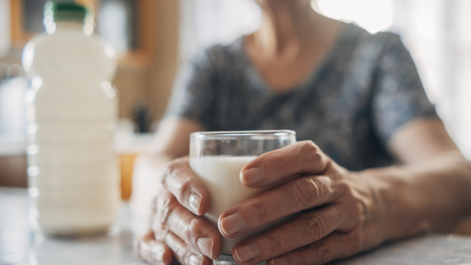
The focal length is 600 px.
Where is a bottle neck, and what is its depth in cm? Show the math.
Pixel: (67, 26)
Opposite edges: (46, 27), (92, 28)
Apparent span = sqrt((92 - 46)^2 + (28 - 27)^2) = 46 px
Physical span ≈ 4.7 cm
Distance from the camera = focal length * physical span / apparent span = 600 * 4.7 / 46 = 61.3 cm
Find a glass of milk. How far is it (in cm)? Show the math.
Pixel: (227, 169)
Opposite edges: (214, 263), (241, 131)
Apparent span = sqrt((241 - 214)^2 + (263 - 131)^2) = 135 px
Physical span ≈ 10.3 cm
Distance from the camera = focal length * physical span / apparent span = 600 * 10.3 / 135 = 45.8 cm
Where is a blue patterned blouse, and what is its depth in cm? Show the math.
Pixel: (316, 103)
Opposite edges: (173, 92), (429, 101)
Apparent span = sqrt((429 - 173)^2 + (101 - 92)^2) = 256 px
Physical span ≈ 38.0 cm
Distance from the camera = focal length * physical span / apparent span = 600 * 38.0 / 256 = 89.1 cm
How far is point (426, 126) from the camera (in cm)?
76.4
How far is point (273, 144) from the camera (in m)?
0.462
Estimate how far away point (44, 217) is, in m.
0.584
